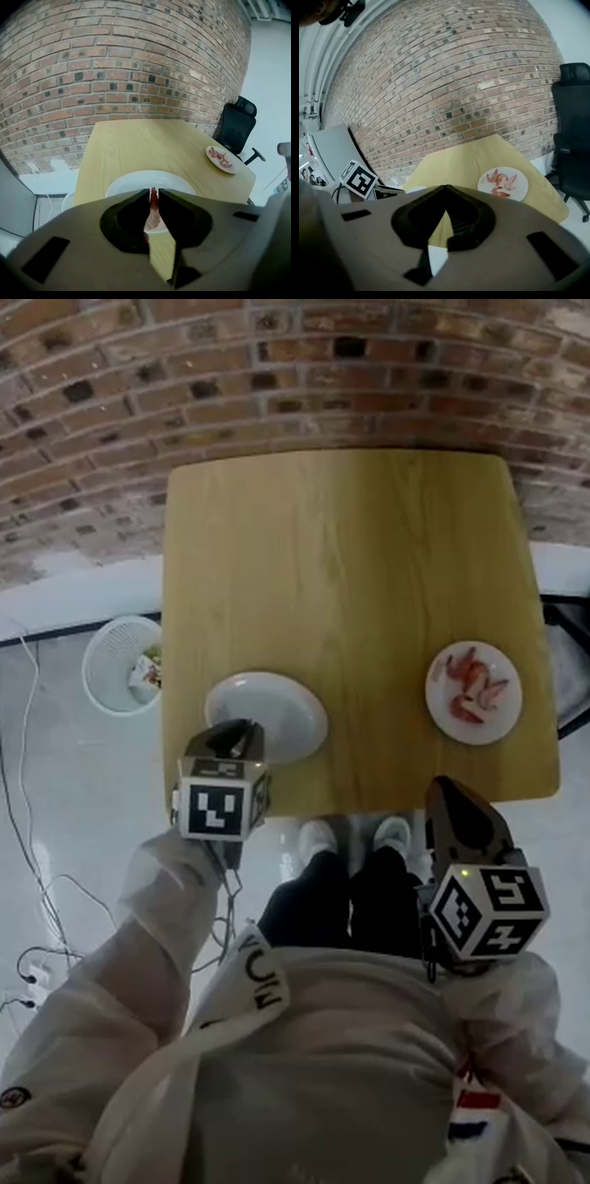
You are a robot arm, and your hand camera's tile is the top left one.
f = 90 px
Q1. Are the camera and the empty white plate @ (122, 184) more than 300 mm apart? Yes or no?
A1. no

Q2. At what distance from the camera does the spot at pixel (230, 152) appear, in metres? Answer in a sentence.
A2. The spot at pixel (230, 152) has a depth from the camera of 0.317 m.

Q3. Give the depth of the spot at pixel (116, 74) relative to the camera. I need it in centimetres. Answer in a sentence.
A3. The distance from the camera to the spot at pixel (116, 74) is 35.1 cm.

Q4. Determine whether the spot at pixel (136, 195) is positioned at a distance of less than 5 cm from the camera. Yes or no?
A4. no

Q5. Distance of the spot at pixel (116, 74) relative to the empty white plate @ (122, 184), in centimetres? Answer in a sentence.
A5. The 3D distance between the empty white plate @ (122, 184) and the spot at pixel (116, 74) comes to 48.6 cm.

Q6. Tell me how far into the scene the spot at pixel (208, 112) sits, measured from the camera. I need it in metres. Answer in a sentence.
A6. Looking through the camera, the spot at pixel (208, 112) is about 0.704 m away.

